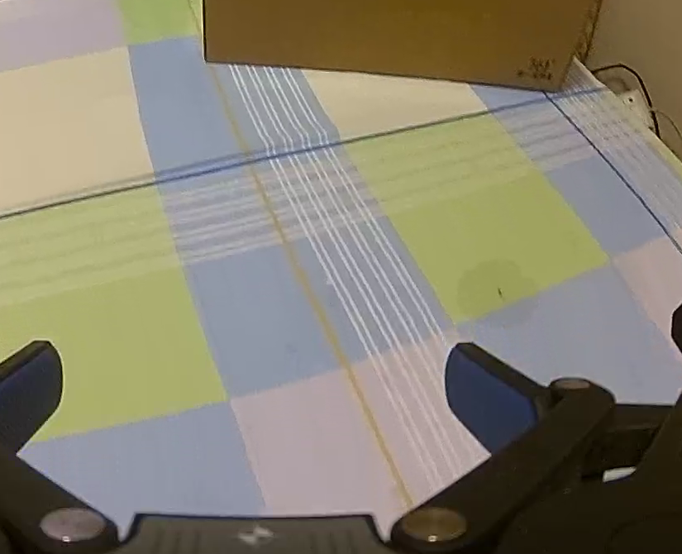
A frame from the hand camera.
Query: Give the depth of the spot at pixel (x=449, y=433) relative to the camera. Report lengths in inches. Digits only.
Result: 13.3
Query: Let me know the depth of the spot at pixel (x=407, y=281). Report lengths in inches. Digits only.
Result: 15.6
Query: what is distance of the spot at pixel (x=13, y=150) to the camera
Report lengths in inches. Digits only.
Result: 16.2
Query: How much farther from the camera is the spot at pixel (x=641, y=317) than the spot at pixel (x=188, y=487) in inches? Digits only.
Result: 4.1
